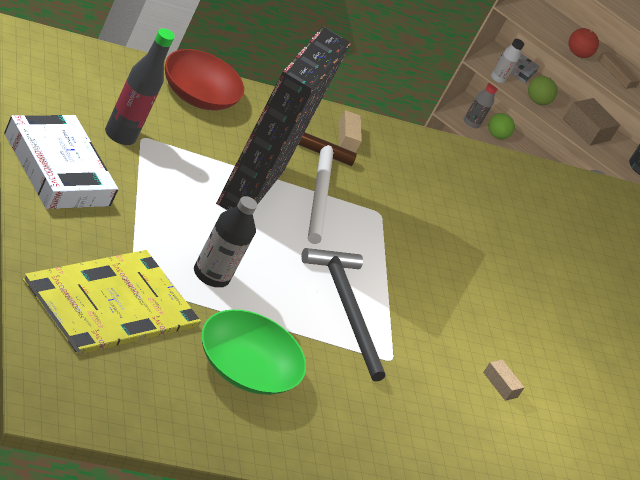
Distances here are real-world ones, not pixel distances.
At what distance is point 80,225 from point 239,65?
7.199ft

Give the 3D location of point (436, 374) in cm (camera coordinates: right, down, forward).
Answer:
(20.0, 23.1, 348.7)

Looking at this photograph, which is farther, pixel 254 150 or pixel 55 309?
pixel 254 150

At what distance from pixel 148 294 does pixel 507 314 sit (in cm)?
73.3

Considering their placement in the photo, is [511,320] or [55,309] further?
[511,320]

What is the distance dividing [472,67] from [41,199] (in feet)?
6.926

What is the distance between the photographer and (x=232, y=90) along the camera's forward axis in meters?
3.829

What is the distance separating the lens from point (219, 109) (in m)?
3.757

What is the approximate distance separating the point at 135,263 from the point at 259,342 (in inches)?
9.57

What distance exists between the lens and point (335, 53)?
3513 mm

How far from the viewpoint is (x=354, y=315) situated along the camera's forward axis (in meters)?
3.474

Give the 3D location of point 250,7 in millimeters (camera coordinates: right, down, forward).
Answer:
(-197, -660, 5773)

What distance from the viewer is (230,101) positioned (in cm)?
380.6

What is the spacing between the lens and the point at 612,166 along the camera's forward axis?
5.205 metres

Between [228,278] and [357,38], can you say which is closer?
[228,278]

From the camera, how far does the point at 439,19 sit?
6.163 m

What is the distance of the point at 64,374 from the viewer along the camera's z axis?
3.115 meters
